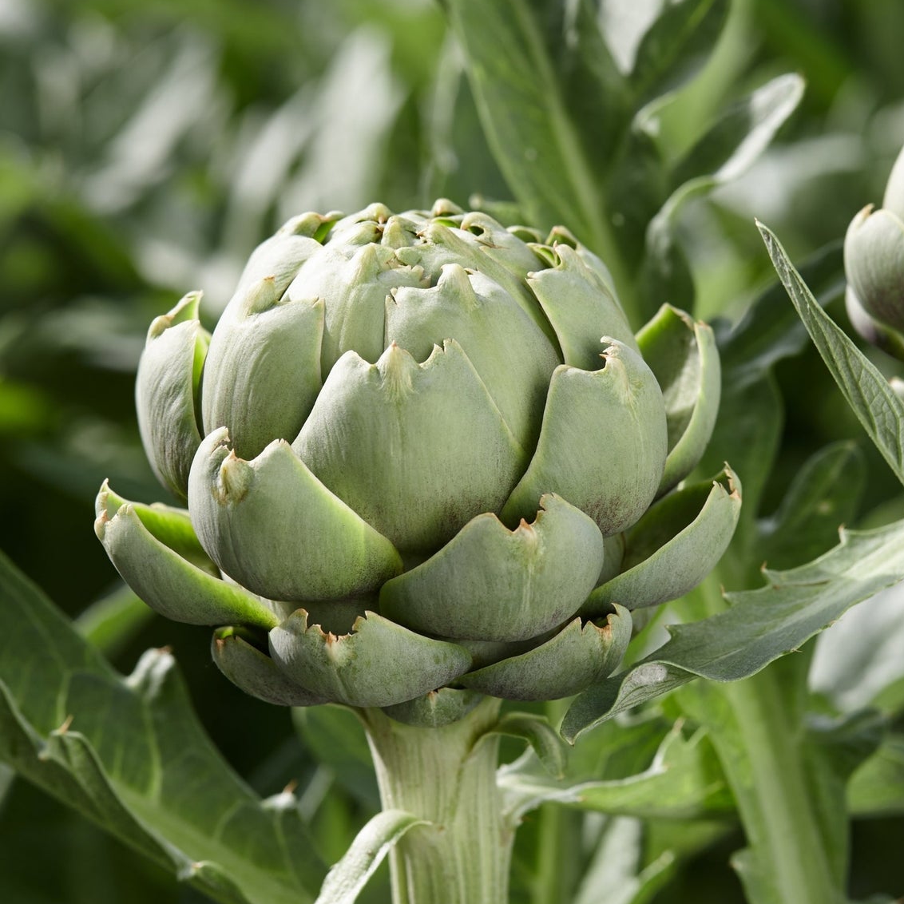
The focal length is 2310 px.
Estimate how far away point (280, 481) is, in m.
0.390
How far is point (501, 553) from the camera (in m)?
0.392
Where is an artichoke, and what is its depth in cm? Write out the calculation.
Position in the image: (419, 464)
Edges: (101, 492), (728, 473)
Size in pixels = sqrt((728 - 101)^2 + (492 - 473)^2) = 627 px
Real size ≈ 11.0 cm
Distance = focal length * real size / size in pixels = 2310 * 11.0 / 627 = 40.5 cm
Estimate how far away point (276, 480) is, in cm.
39.0
